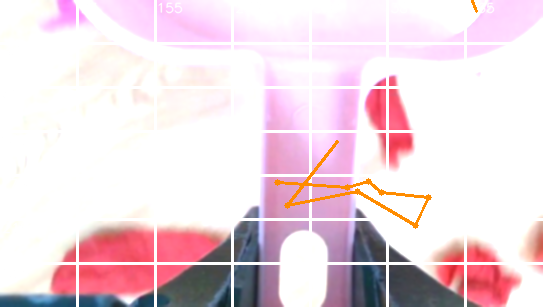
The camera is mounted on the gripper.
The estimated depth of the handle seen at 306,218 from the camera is 11.2cm.
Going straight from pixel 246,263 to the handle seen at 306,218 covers 2.4cm.
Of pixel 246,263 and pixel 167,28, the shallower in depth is pixel 246,263.
